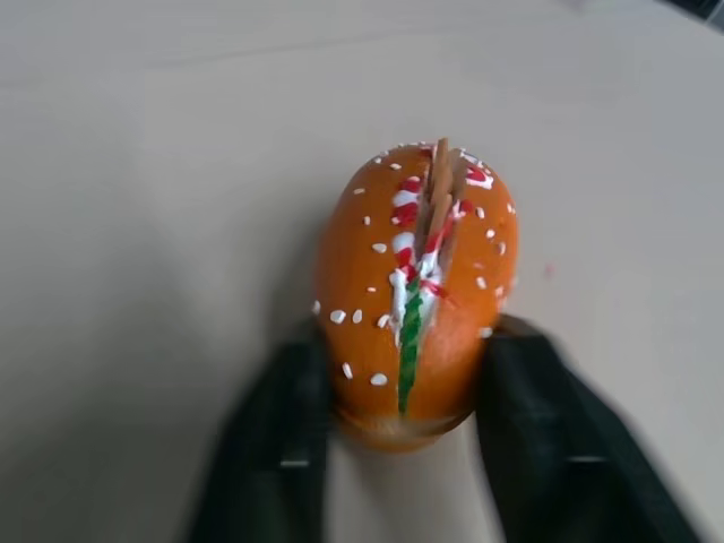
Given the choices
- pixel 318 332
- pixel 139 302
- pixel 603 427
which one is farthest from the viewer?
pixel 139 302

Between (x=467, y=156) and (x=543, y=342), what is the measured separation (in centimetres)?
4.6

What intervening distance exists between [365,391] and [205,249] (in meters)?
0.07

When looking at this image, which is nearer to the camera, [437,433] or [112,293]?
[437,433]

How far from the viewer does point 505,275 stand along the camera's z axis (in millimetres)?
87

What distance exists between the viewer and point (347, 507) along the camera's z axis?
87 millimetres

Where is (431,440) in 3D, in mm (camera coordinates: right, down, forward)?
(14, 31, 83)

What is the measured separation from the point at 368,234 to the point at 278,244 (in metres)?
0.05

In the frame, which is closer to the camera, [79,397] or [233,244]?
[79,397]

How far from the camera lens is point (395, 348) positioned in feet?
0.25

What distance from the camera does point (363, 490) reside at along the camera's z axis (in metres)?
0.09

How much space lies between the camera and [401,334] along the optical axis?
77 millimetres

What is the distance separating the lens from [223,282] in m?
0.12

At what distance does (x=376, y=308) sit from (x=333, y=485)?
0.04 metres

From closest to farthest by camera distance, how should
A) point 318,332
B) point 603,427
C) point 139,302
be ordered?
point 603,427, point 318,332, point 139,302

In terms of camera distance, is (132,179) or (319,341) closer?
(319,341)

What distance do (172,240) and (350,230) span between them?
0.06m

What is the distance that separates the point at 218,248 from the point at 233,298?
0.02 meters

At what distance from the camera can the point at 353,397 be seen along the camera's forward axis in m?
0.08

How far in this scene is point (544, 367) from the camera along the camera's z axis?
0.07 meters

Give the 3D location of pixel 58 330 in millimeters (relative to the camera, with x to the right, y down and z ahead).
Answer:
(-70, 13, 102)

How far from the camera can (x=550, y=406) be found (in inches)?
2.56

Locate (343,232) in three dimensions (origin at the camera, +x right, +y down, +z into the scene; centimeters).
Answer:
(-0.3, -0.8, 8.9)
